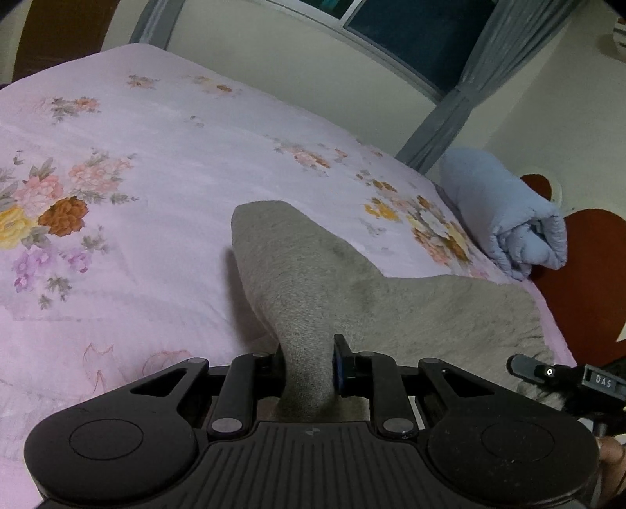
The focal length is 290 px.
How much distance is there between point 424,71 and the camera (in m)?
1.406

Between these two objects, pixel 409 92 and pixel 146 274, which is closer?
pixel 146 274

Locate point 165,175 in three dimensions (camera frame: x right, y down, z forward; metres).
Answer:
(-0.209, -0.138, 0.365)

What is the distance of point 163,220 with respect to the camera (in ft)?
1.022

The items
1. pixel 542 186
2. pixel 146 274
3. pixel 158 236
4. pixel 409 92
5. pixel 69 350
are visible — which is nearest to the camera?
pixel 69 350

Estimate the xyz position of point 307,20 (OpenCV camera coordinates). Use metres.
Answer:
(-0.026, -1.340, 1.139)

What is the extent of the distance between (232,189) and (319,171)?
0.883 ft

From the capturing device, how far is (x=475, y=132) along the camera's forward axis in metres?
1.603

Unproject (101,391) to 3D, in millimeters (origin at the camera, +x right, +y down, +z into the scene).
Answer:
(-153, 86, 159)

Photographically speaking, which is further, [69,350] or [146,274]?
[146,274]

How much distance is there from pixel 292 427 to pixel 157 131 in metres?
0.539

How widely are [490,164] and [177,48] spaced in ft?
5.457

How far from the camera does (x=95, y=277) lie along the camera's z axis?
0.218 m

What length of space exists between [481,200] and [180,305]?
1055 mm

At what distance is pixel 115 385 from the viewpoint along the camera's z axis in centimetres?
16.9

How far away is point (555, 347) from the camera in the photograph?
0.798 metres

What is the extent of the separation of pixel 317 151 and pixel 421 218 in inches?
13.63

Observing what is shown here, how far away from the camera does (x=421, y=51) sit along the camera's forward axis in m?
1.314

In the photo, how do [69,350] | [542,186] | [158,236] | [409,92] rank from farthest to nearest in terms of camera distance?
[409,92], [542,186], [158,236], [69,350]

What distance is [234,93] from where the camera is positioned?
31.63 inches

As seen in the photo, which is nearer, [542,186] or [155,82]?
[155,82]

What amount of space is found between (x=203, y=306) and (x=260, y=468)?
232 mm

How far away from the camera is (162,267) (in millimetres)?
269
